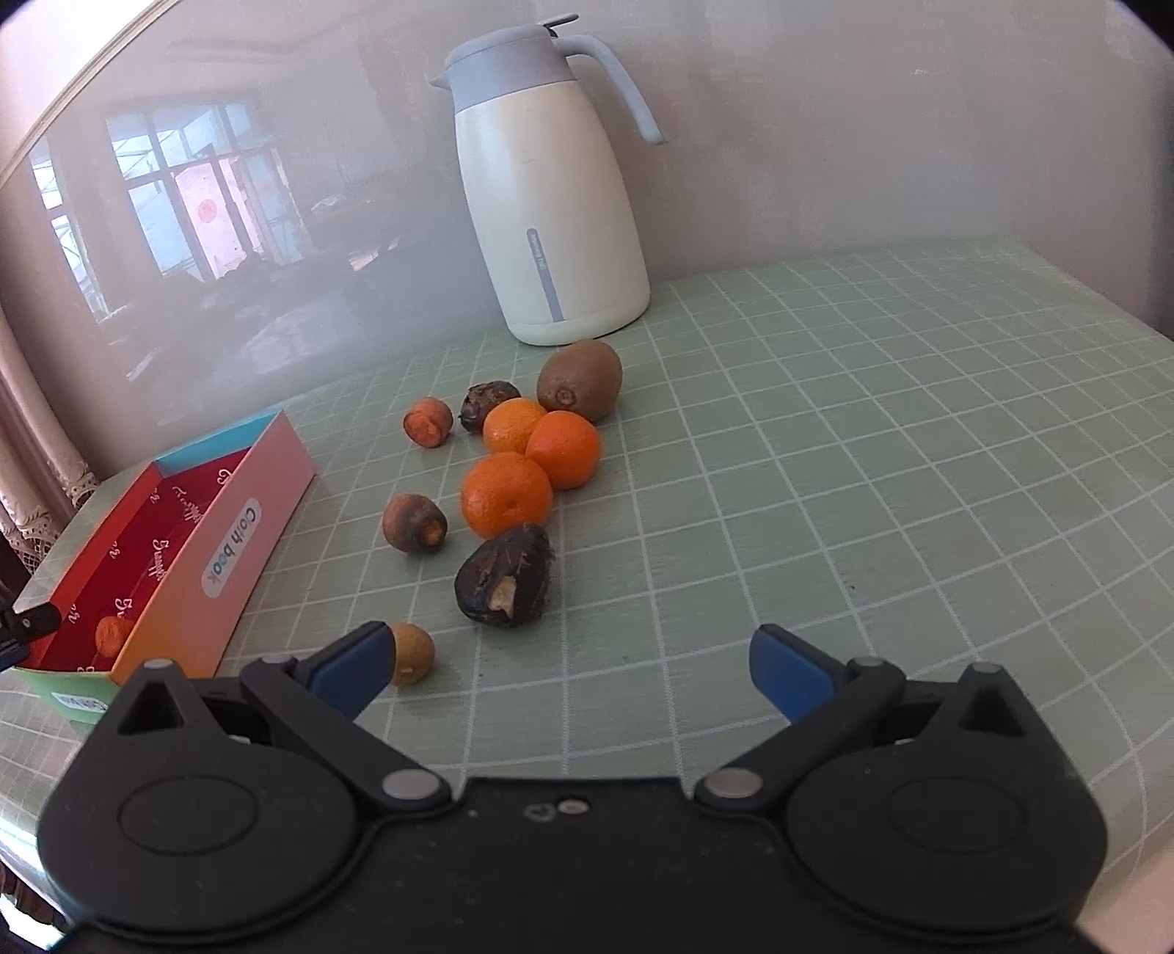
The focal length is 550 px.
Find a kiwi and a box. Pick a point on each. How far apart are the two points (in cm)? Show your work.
Kiwi: pixel (580, 379), depth ≈ 28.7 cm
Box: pixel (210, 518), depth ≈ 24.6 cm
Offset in the image plane ≈ 21.3 cm
Depth offset = 28.7 − 24.6 = 4.1 cm
Distance = √(offset in the image plane² + depth offset²) = √(21.3² + 4.1²) = 21.7 cm
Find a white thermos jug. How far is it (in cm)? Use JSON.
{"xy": [544, 187], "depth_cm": 33.4}
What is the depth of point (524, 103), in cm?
30.1
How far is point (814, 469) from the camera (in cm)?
23.5
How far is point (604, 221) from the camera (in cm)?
35.9
